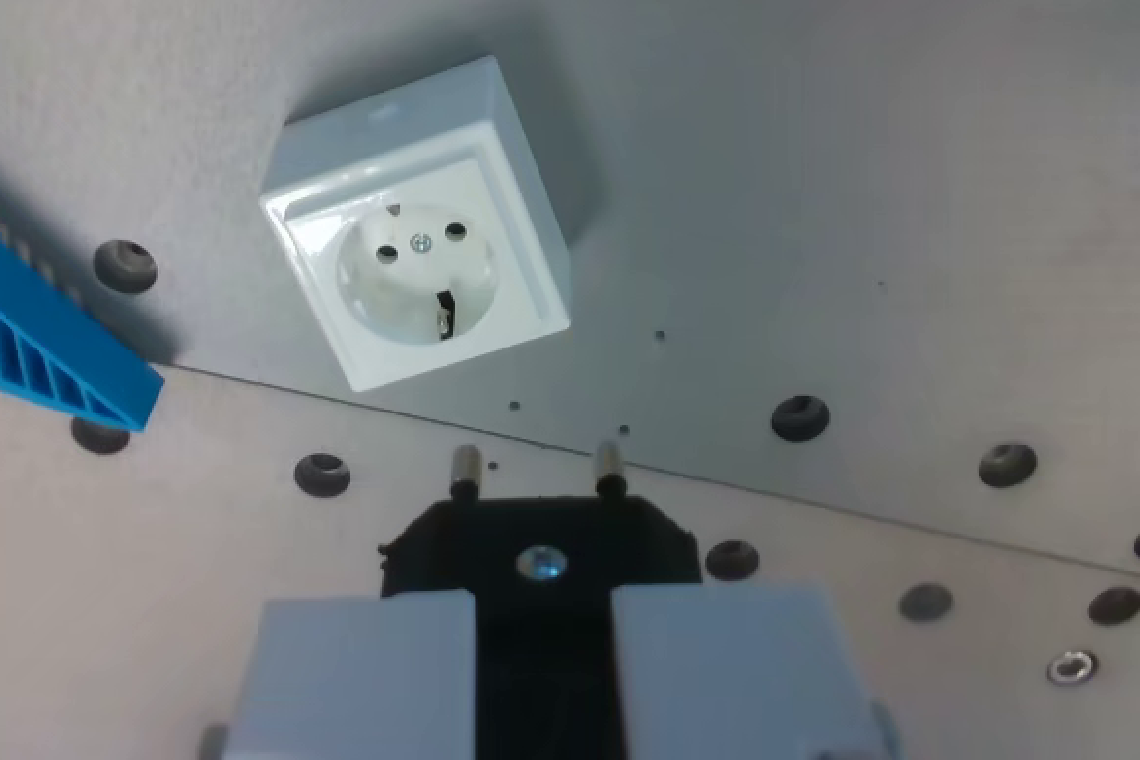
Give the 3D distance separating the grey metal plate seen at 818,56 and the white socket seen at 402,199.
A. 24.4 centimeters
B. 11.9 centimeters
B
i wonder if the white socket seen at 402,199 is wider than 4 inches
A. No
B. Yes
A
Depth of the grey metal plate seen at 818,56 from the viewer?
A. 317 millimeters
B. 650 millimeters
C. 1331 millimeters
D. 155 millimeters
A
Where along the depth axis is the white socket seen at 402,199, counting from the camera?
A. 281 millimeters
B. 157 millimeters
A
